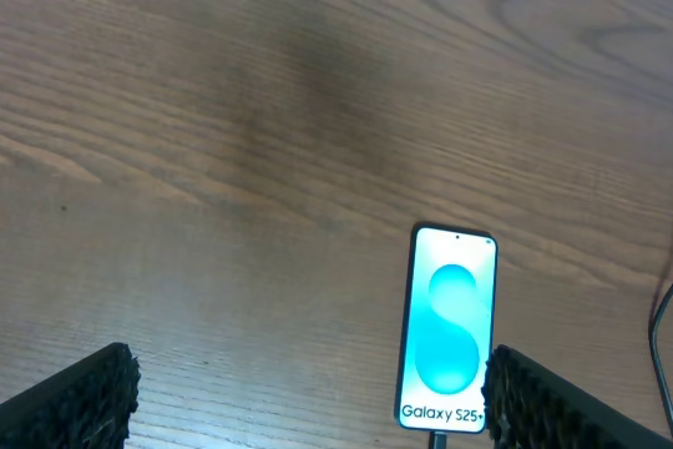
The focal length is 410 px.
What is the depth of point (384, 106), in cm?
34.5
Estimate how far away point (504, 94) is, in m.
0.37
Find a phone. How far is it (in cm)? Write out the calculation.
Location: (449, 316)
Opposite edges: (402, 324), (492, 332)
Span in pixels = √((492 - 402)² + (332 - 324)²) = 90 px
Actual span ≈ 7.6 cm
Distance from the camera = focal length · actual span / span in pixels = 410 · 7.6 / 90 = 34.6 cm
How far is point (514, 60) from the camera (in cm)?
38.0
